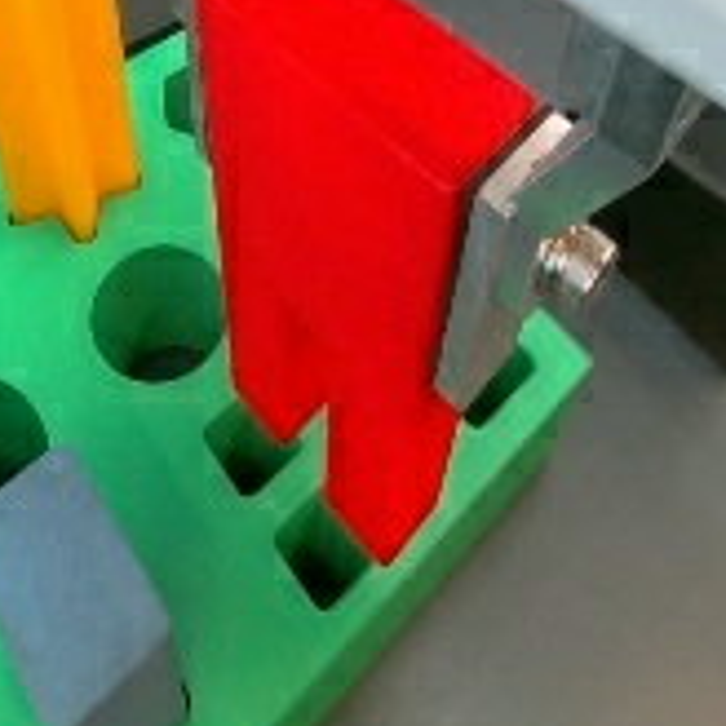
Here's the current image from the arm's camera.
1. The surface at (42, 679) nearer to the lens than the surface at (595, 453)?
yes
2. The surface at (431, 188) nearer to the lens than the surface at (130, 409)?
yes
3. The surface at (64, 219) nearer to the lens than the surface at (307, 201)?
no
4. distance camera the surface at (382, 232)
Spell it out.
five inches
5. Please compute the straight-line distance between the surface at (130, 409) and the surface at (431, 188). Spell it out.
six inches
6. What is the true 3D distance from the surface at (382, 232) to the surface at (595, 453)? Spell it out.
nine inches
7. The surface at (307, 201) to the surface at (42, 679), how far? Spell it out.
four inches
